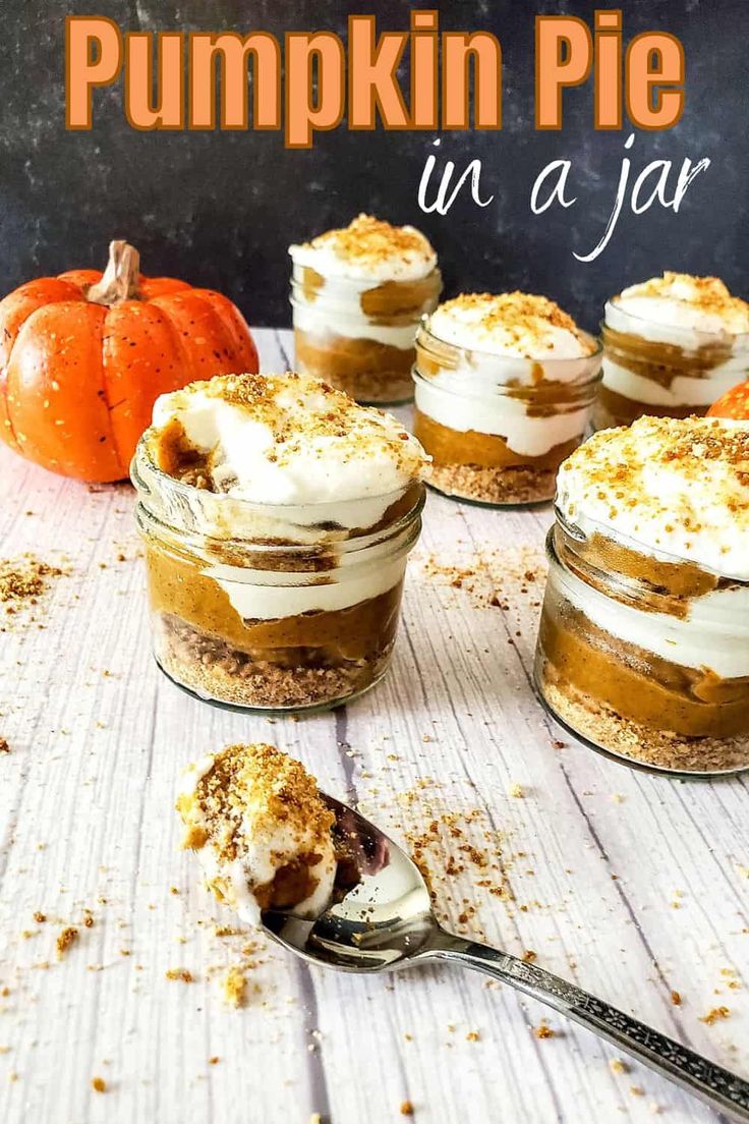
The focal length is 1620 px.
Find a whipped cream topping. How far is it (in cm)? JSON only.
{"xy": [292, 442], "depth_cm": 39.8}
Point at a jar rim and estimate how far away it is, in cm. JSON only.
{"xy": [513, 358], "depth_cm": 51.2}
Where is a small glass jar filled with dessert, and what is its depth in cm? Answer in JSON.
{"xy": [274, 538], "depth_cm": 39.2}
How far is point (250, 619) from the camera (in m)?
0.401
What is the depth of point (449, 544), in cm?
51.0
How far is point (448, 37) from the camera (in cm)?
66.5
